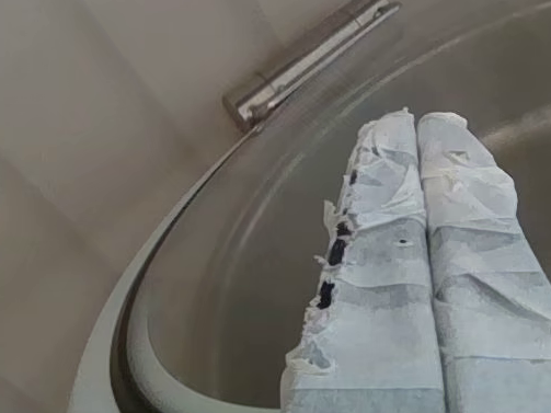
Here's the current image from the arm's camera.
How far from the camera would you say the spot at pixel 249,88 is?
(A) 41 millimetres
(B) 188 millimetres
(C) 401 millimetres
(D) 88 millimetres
(C) 401 millimetres
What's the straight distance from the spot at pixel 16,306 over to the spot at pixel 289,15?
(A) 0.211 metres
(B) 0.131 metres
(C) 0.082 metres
(A) 0.211 metres
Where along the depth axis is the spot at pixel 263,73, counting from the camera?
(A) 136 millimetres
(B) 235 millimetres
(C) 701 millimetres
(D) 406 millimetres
(D) 406 millimetres
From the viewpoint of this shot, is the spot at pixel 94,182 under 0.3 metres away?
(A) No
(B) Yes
(A) No
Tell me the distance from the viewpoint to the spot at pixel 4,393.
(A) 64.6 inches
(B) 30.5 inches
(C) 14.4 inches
(C) 14.4 inches
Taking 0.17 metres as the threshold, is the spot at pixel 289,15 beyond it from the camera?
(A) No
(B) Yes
(B) Yes
